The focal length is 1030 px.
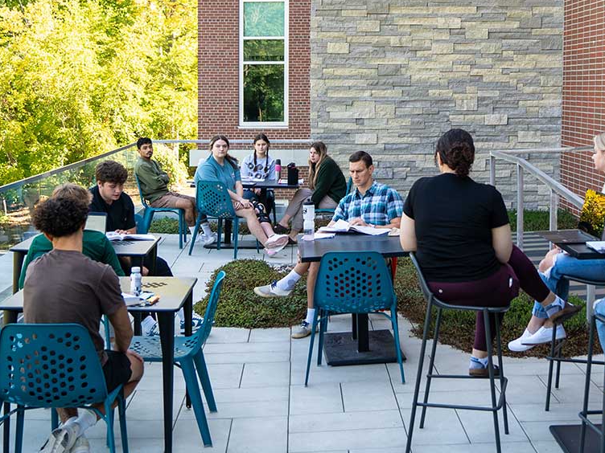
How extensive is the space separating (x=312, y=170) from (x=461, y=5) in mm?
4634

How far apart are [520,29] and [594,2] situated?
159cm

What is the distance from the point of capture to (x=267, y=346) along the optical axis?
7.61m

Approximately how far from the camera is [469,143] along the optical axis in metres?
5.48

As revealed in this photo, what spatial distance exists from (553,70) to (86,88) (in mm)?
13133

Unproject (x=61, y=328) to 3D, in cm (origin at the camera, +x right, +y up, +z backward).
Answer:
(-107, -46, -464)

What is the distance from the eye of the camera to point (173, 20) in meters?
31.3

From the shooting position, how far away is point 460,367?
6862mm

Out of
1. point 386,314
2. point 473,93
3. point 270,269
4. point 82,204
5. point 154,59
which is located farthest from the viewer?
point 154,59

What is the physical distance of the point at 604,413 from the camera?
4634 mm

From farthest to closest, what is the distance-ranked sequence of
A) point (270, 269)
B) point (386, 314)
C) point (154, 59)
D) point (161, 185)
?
point (154, 59)
point (161, 185)
point (270, 269)
point (386, 314)

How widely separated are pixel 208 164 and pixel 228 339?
14.9ft

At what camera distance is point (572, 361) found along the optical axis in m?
5.64

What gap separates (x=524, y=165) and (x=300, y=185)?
3881 millimetres

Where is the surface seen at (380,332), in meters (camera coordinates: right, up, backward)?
(0.58, -0.80, -7.71)

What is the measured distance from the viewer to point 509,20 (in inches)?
573

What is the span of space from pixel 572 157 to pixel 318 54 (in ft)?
12.6

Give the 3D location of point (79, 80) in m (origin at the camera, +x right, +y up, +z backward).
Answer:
(-5.14, 3.37, -24.11)

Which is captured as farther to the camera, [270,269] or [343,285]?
[270,269]

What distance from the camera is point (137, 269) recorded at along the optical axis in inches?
237

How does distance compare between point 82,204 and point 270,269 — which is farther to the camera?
point 270,269

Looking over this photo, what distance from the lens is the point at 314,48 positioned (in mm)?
14726

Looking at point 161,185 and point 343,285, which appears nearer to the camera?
point 343,285
